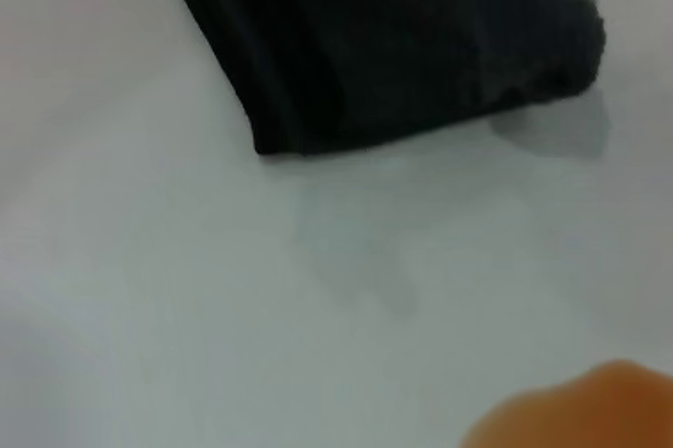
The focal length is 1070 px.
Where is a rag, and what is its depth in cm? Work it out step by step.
Location: (388, 29)
Edges: (209, 44), (604, 44)
Size in the image = 604 - 209 = 395 px
True size ≈ 10.2 cm
Depth = focal length * true size / size in the image = 1070 * 10.2 / 395 = 27.6 cm
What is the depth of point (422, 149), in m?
0.275
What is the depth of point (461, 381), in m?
0.250
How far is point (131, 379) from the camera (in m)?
0.247
